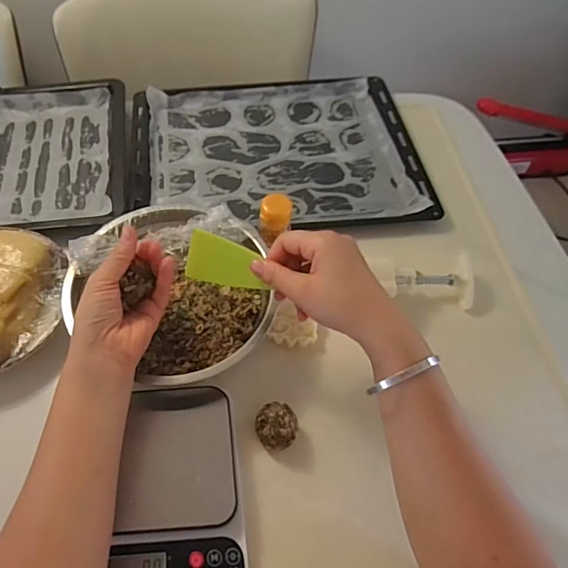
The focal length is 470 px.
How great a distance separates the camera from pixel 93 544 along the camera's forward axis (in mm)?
323

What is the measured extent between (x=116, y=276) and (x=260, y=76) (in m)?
0.624

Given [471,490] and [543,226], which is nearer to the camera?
[471,490]

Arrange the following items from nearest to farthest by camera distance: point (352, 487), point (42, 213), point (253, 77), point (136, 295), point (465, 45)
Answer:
point (136, 295) < point (352, 487) < point (42, 213) < point (253, 77) < point (465, 45)

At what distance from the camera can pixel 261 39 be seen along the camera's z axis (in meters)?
0.842

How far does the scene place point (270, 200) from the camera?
0.518 m

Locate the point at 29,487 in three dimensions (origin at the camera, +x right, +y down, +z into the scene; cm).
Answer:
(-18.4, 14.6, 31.7)

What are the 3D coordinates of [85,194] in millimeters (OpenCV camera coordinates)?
(-273, -123, 611)

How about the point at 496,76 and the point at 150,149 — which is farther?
the point at 496,76

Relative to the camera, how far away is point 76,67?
777 mm

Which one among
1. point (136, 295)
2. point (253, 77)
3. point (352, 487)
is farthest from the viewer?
point (253, 77)

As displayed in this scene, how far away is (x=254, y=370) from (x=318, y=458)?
104 millimetres

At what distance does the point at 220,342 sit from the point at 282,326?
0.084 metres

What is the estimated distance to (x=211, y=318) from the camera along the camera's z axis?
470 millimetres

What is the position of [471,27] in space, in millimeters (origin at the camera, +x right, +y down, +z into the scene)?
(493, -699, 1388)

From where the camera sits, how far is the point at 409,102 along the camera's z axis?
31.00 inches

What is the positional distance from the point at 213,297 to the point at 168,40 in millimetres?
566

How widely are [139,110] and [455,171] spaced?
18.28 inches

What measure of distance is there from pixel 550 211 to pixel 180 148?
2.531 ft

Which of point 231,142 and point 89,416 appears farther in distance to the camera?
point 231,142

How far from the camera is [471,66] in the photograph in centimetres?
141.5

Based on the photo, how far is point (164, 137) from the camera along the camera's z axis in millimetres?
689

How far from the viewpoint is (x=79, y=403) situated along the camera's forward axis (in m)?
0.345
